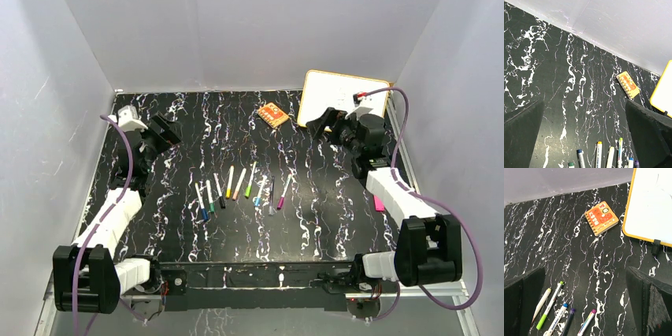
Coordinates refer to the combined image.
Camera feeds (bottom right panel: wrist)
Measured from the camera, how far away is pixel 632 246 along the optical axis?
1.141ft

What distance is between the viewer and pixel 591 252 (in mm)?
400

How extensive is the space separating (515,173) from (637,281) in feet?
2.215

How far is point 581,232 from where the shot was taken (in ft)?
1.473

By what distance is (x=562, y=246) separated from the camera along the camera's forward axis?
466 millimetres

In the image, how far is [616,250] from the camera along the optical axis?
364 mm

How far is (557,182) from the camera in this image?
21.98 inches

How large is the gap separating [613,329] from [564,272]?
0.206 meters

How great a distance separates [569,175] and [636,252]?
1.251ft

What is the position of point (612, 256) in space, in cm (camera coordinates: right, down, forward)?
(6.4, 1.2, 36.4)

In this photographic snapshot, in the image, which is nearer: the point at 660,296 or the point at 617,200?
the point at 660,296

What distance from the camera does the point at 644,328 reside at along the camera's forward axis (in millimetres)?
97

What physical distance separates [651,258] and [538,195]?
0.588 metres

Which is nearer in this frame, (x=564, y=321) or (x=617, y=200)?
(x=564, y=321)

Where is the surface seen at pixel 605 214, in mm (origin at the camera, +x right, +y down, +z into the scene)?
(53, -113, 417)

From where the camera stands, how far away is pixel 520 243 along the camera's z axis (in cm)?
58.6

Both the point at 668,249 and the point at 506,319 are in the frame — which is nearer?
the point at 506,319
